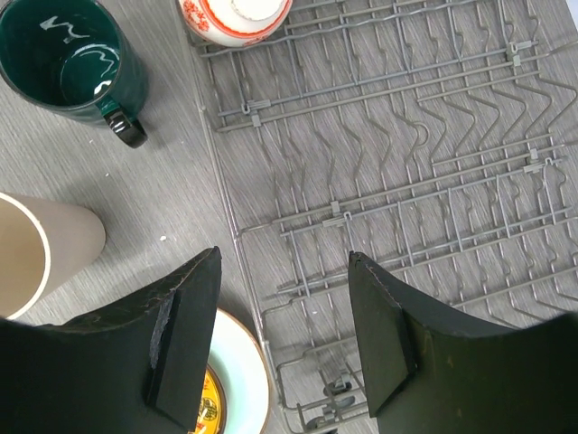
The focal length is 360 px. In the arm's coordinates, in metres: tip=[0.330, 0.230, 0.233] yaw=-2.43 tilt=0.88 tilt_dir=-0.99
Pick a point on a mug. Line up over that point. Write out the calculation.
Mug: pixel (229, 23)
Where the gripper would land: (256, 232)
Error right in the image ≈ -0.026 m
Error up in the image ≈ 0.173 m
Image right, in the arm's axes = (cos(yaw), sin(yaw)) = (cos(-2.43), sin(-2.43)) = (-0.757, -0.653)
Image up, in the arm's axes = (-sin(yaw), cos(yaw)) = (0.653, -0.757)
Move = error right × image right + error up × image up = -0.026 × (-0.757, -0.653) + 0.173 × (0.653, -0.757) = (0.133, -0.114) m
Target = tip + move = (0.330, 0.230) + (0.133, -0.114) = (0.463, 0.116) m
Distance to move = √(0.133² + (-0.114)²) = 0.175 m
Lined up already (within 0.02 m)? 0.175 ≥ 0.02, so no
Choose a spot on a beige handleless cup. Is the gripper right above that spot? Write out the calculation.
Beige handleless cup: pixel (51, 240)
Where the gripper would land: (256, 232)
Error right in the image ≈ -0.136 m
Error up in the image ≈ 0.001 m
Image right, in the arm's axes = (cos(yaw), sin(yaw)) = (cos(-2.43), sin(-2.43)) = (-0.757, -0.653)
Image up, in the arm's axes = (-sin(yaw), cos(yaw)) = (0.653, -0.757)
Move = error right × image right + error up × image up = -0.136 × (-0.757, -0.653) + 0.001 × (0.653, -0.757) = (0.104, 0.088) m
Target = tip + move = (0.330, 0.230) + (0.104, 0.088) = (0.434, 0.318) m
Distance to move = √(0.104² + 0.088²) = 0.136 m
Lined up (within 0.02 m)? 0.136 ≥ 0.02, so no
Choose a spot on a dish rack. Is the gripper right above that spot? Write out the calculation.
Dish rack: pixel (392, 130)
Where the gripper would land: (256, 232)
Error right in the image ≈ 0.144 m
Error up in the image ≈ 0.107 m
Image right, in the arm's axes = (cos(yaw), sin(yaw)) = (cos(-2.43), sin(-2.43)) = (-0.757, -0.653)
Image up, in the arm's axes = (-sin(yaw), cos(yaw)) = (0.653, -0.757)
Move = error right × image right + error up × image up = 0.144 × (-0.757, -0.653) + 0.107 × (0.653, -0.757) = (-0.039, -0.175) m
Target = tip + move = (0.330, 0.230) + (-0.039, -0.175) = (0.291, 0.055) m
Distance to move = √((-0.039)² + (-0.175)²) = 0.179 m
Lined up (within 0.02 m)? 0.179 ≥ 0.02, so no
